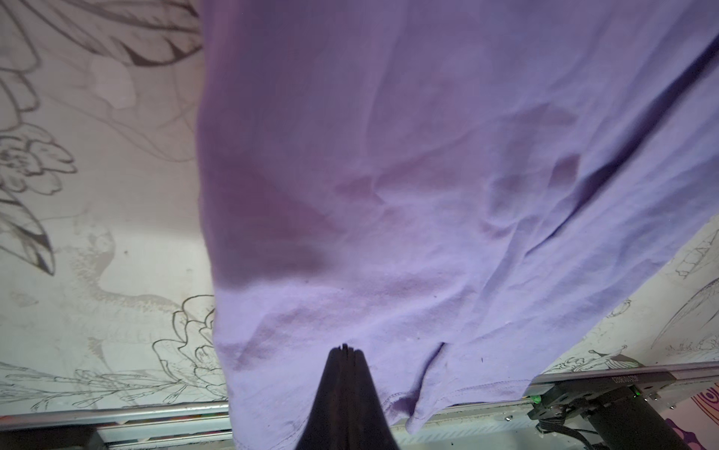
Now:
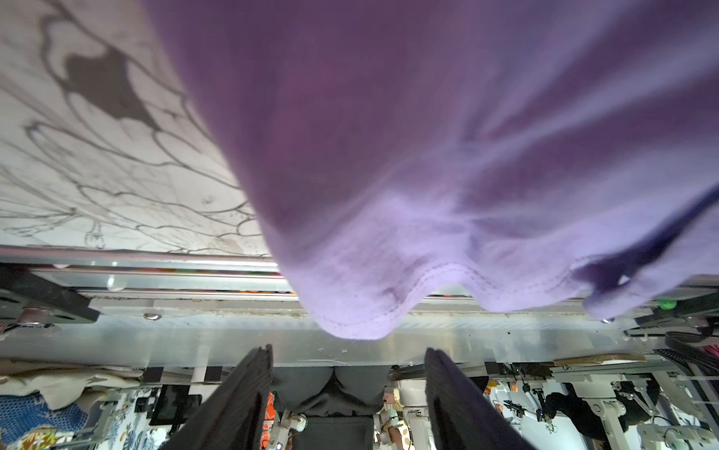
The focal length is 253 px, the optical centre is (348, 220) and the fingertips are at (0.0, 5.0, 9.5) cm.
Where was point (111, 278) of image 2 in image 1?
[143, 429]
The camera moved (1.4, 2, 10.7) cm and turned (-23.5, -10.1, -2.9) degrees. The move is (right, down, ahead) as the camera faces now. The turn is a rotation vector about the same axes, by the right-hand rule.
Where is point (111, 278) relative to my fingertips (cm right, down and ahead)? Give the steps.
Match in image 1: (143, 429)
Lens distortion: small
Without the rotation = (143, 429) rotated by (23.5, 10.1, 2.9) degrees = (232, 275)
Disparity in x = 232 - 111 = 121 px
Pixels from centre = 232 - 348 = -116 px
Depth = (focal length × move right - pixels from centre × move ahead) / disparity = (253 × 1.4 - (-116) × 10.7) / 121 = (354.2 - (-1241.2)) / 121 = 1595.4 / 121 = 13.2 cm
Right of the camera ≈ -12.4 cm
Down from the camera ≈ 2.8 cm
From the fingertips = (right, down, depth) - fingertips = (-12.4, 2.8, 13.2) - (0.0, 5.0, 9.5) = (-12.4, -2.2, 3.7) cm
Between the fingers? no
